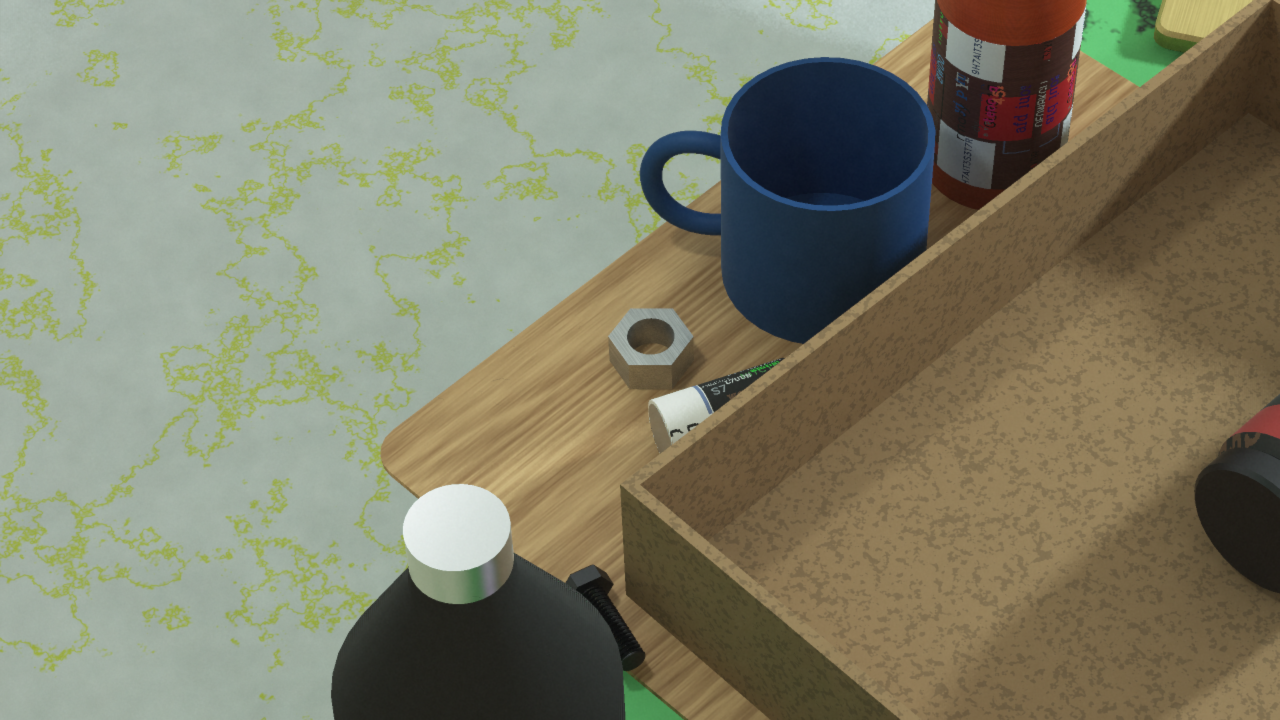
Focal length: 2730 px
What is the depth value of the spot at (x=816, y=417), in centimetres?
113.8
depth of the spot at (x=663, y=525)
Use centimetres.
105.2
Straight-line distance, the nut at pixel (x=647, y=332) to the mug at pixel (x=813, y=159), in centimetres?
11.5
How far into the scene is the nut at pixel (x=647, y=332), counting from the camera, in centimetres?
119.8
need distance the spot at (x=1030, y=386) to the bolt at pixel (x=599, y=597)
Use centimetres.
21.8
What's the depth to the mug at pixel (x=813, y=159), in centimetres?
123.6
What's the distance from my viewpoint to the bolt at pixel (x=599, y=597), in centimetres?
110.1
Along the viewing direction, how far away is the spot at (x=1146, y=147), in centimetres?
122.0
